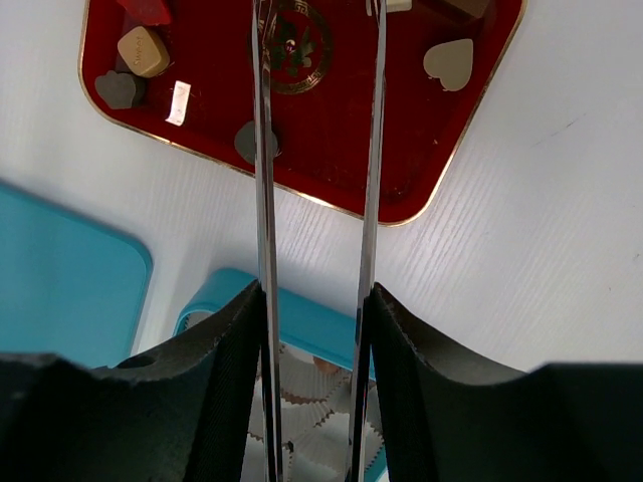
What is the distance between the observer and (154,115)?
26.6 cm

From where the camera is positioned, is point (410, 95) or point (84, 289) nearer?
point (410, 95)

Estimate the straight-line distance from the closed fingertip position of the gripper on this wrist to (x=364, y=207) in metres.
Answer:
0.131

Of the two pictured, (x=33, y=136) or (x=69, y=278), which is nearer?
(x=33, y=136)

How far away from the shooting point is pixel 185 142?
260 millimetres

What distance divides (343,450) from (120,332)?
8.66 inches

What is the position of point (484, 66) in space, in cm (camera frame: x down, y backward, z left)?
(-10.2, -22.9, -9.5)

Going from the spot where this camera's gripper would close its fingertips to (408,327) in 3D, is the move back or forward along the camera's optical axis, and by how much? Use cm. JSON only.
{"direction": "back", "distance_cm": 5.3}

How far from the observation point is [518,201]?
271 mm

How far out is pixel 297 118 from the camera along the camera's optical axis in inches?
10.29

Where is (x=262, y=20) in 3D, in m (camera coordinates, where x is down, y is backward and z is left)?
(-0.136, -0.241, 0.037)

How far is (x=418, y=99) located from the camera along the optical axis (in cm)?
25.1

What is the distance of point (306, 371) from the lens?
0.323 meters

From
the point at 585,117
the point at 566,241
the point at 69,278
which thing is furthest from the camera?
the point at 69,278

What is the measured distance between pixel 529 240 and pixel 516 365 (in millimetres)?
110

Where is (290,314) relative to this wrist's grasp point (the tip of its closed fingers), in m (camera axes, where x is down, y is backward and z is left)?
(0.036, -0.137, 0.021)

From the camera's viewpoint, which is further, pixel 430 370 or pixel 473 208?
pixel 473 208

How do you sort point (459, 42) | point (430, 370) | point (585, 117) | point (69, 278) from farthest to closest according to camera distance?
point (69, 278) > point (585, 117) > point (459, 42) > point (430, 370)

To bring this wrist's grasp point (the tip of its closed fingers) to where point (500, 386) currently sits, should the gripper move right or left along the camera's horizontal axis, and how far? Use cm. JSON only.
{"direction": "right", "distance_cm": 2.2}

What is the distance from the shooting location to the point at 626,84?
0.239 meters

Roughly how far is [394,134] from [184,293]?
20.7 centimetres

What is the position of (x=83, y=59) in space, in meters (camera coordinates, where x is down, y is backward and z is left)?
(-0.112, -0.242, 0.149)

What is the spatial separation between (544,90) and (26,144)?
0.360 meters

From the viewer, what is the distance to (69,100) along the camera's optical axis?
272 millimetres

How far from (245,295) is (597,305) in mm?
289

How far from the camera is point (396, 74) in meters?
0.247

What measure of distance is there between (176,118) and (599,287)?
1.074 ft
